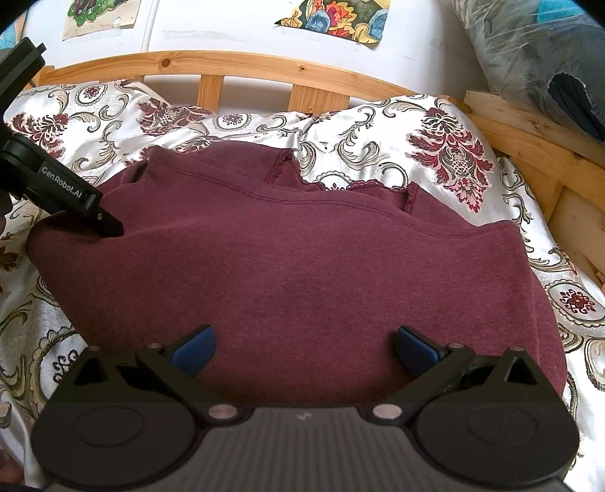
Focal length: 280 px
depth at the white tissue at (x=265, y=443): no white tissue in this image
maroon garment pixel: (x=284, y=265)
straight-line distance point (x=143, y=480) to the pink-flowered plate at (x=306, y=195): pink-flowered plate not visible
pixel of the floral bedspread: (x=378, y=151)
